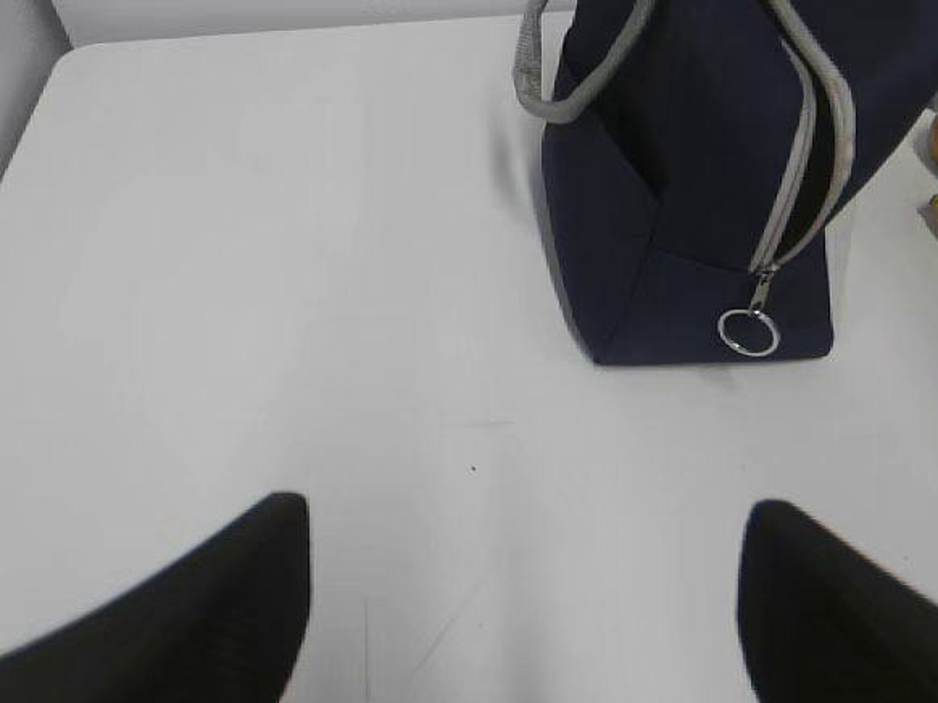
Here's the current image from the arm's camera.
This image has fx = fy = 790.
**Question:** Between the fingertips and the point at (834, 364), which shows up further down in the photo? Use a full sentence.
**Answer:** The fingertips are further down in the photo.

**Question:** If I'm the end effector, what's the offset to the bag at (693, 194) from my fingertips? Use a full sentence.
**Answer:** The move that takes the tool tip to the bag at (693, 194), in its own frame, is 7.5 cm to the right, 1.5 cm up and 25.6 cm forward.

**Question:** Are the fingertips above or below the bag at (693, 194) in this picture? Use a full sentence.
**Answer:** In the picture, the fingertips are below the bag at (693, 194).

